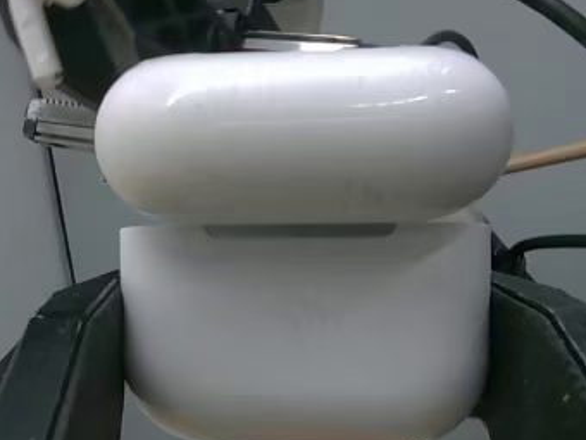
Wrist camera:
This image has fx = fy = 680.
Quick one: depth of the point at (x=180, y=290) in m? Answer: Maybe 0.089 meters.
Checking: how far is the point at (x=133, y=370) from my camera right now in m? Answer: Close to 0.091 meters.
How far is the point at (x=118, y=321) from me, looking through this camera in m? Answer: That's 0.091 meters.
How far off is the point at (x=376, y=169) from whoever took this picture in m? Answer: 0.077 meters or so.
Looking at this photo, what's the depth of the point at (x=516, y=383) in m? Answer: Close to 0.084 meters.
please estimate depth for the point at (x=511, y=404)
Give it in m. Answer: About 0.085 meters.
what is distance of the point at (x=497, y=294) to the camera
Give it in m. Answer: I'd say 0.091 meters.
